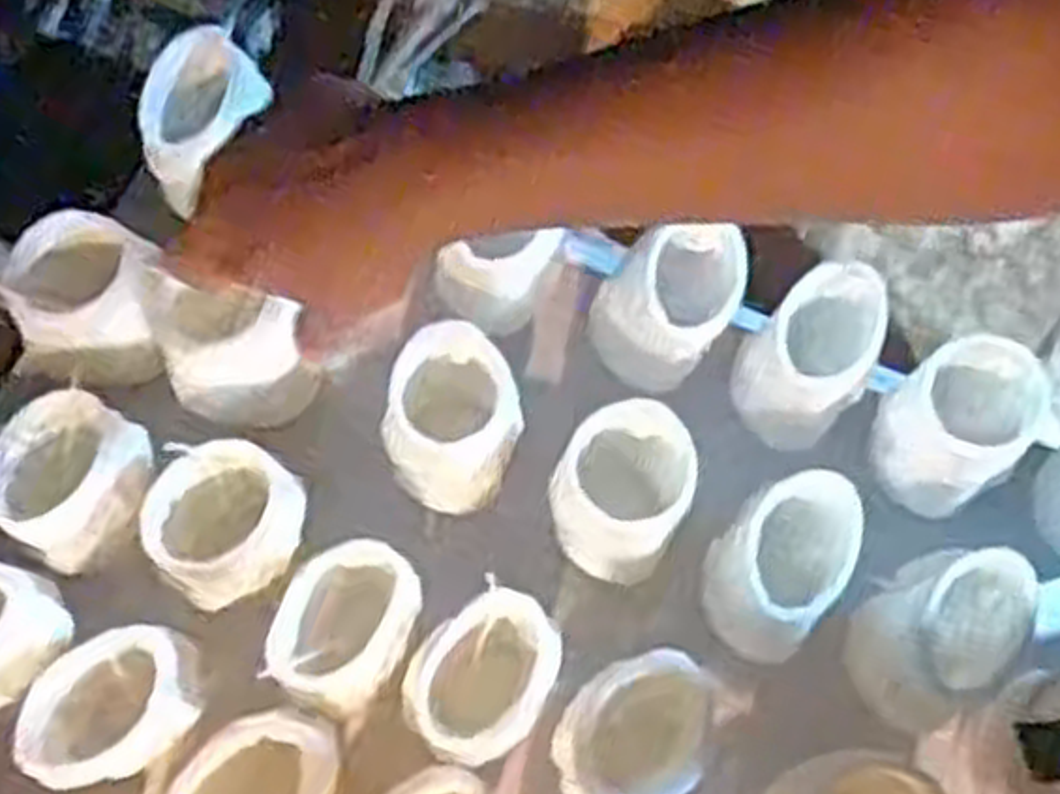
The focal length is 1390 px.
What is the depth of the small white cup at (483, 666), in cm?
68.1
